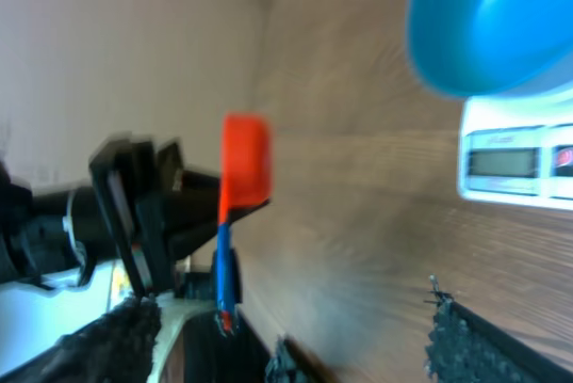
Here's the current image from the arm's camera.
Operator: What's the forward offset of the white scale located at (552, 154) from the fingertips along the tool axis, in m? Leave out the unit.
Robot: 0.175
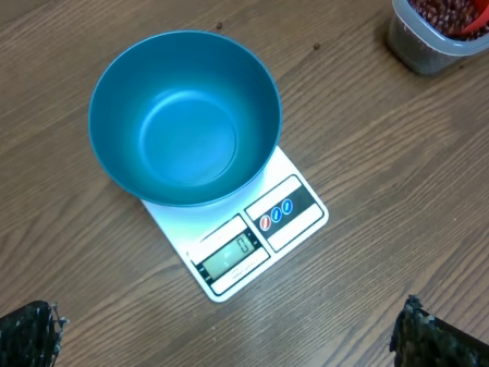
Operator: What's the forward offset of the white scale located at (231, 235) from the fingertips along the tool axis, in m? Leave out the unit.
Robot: 0.236
